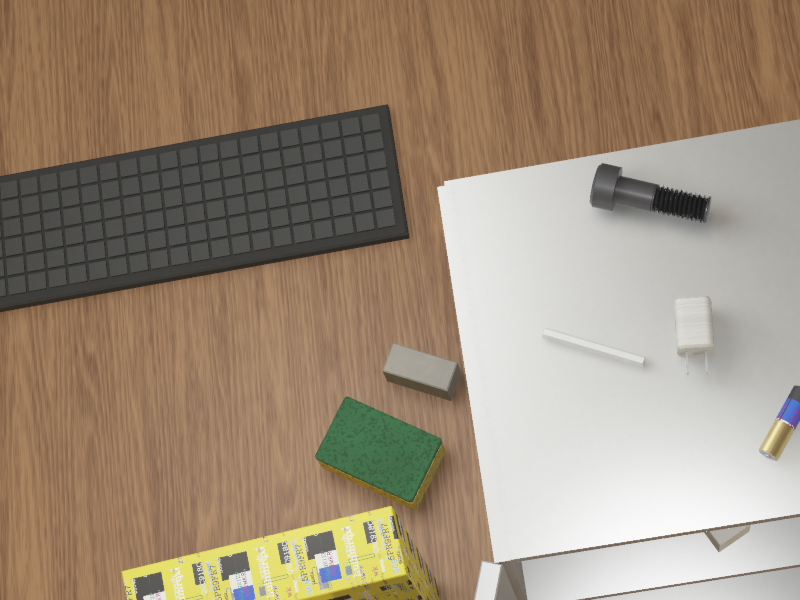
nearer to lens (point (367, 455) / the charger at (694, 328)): The charger at (694, 328).
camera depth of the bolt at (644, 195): 1.33 m.
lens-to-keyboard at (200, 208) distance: 1.79 m.
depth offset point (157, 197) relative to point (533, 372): 0.48 m.
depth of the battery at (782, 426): 1.28 m.
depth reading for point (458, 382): 1.73 m.
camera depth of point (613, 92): 1.80 m.
